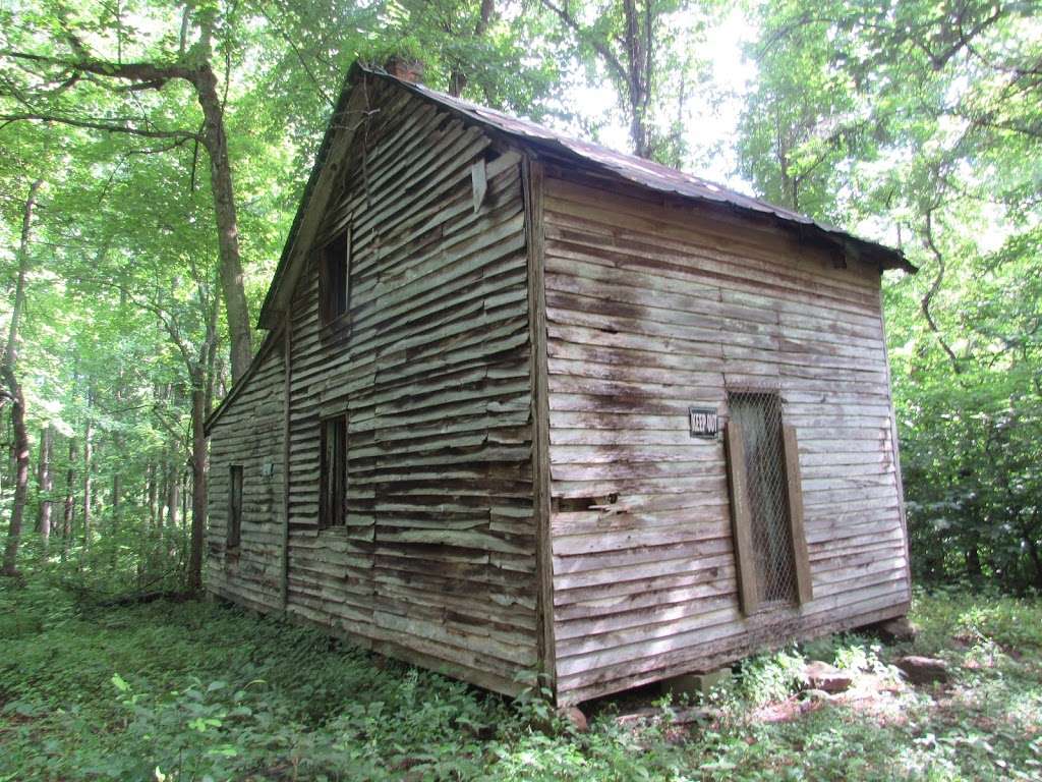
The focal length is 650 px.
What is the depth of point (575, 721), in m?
5.129
